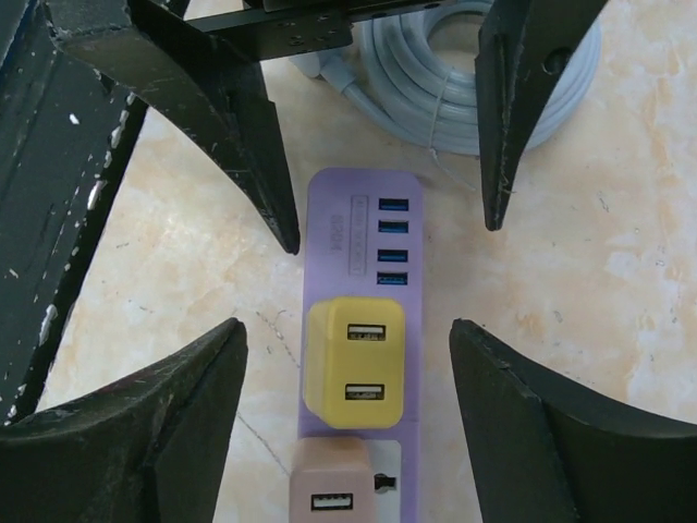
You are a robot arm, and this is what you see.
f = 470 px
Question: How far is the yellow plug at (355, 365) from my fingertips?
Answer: My estimate: 1.2 centimeters.

